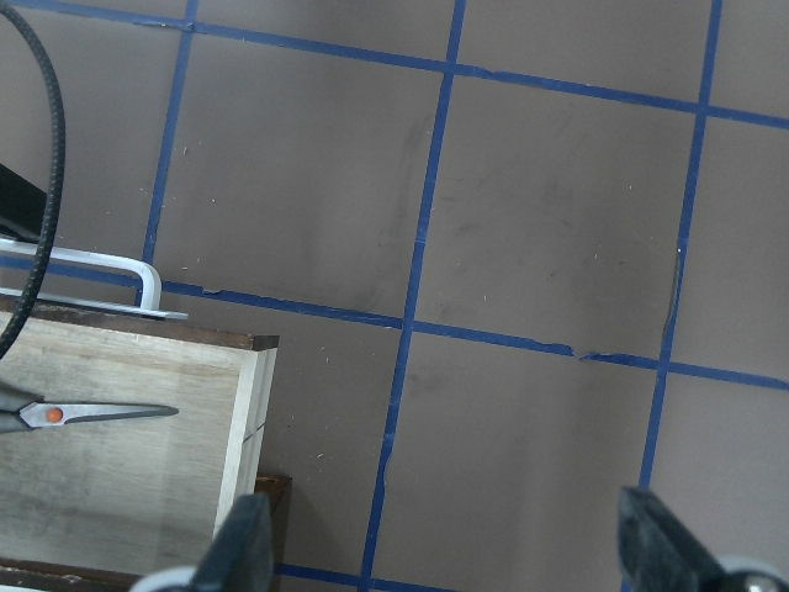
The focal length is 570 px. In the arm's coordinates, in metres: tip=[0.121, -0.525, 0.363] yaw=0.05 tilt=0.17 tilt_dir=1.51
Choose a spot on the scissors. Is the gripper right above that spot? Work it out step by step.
Scissors: at (22, 412)
Where the gripper would land: (407, 387)
Error right in the picture ≈ -0.256 m
Error up in the picture ≈ 0.003 m
Picture right, in the arm's axes = (cos(yaw), sin(yaw)) = (cos(0.05), sin(0.05)) = (0.999, 0.050)
Picture up, in the arm's axes = (-sin(yaw), cos(yaw)) = (-0.050, 0.999)
Move = error right × picture right + error up × picture up = -0.256 × (0.999, 0.050) + 0.003 × (-0.050, 0.999) = (-0.256, -0.010) m
Goal = tip + move = (0.121, -0.525) + (-0.256, -0.010) = (-0.135, -0.535) m
Length of the move = √((-0.256)² + (-0.010)²) = 0.256 m
Lined up (within 0.02 m)? 0.256 ≥ 0.02, so no
